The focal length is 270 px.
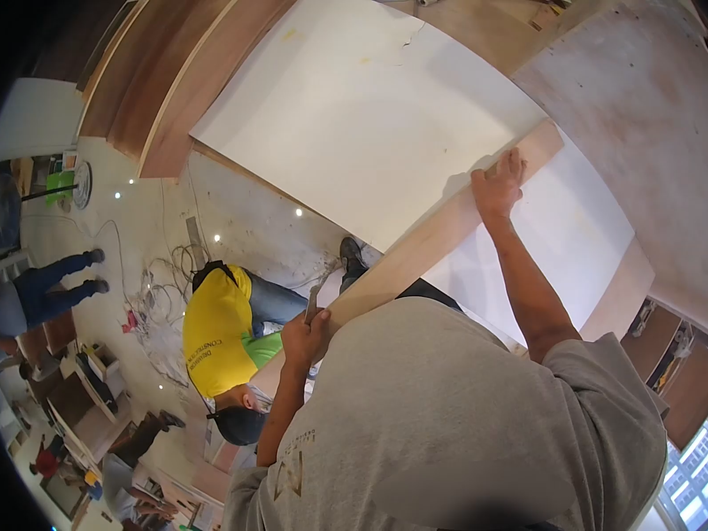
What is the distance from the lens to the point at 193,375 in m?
0.84

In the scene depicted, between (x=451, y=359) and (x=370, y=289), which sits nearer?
(x=451, y=359)

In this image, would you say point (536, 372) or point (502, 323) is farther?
point (502, 323)

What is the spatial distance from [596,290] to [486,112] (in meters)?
0.58

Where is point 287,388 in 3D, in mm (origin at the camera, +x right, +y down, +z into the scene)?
(-127, 224, 456)

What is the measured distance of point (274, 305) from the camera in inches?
45.62

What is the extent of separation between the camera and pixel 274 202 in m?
1.31

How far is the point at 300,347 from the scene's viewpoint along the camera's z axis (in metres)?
0.48

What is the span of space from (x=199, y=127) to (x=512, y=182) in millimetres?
652

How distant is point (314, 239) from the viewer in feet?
4.37

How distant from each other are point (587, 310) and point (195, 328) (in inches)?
51.91

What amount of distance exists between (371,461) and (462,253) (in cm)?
46.1

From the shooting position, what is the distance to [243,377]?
839 mm

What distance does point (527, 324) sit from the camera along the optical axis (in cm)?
36.3

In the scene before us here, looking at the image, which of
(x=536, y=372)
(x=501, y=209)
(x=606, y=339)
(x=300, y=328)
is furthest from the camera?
(x=300, y=328)

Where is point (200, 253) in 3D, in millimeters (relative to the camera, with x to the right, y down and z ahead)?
(-880, -71, 1371)

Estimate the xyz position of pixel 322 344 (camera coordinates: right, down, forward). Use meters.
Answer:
(-0.062, 0.148, 0.496)

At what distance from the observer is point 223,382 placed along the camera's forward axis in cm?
83.0

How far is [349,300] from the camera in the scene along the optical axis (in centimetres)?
54.8

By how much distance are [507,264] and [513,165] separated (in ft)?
0.63

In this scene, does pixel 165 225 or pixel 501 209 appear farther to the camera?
pixel 165 225

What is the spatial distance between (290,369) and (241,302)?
64.3 cm

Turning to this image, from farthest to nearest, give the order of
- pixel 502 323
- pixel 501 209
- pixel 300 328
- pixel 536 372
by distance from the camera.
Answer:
pixel 502 323
pixel 300 328
pixel 501 209
pixel 536 372
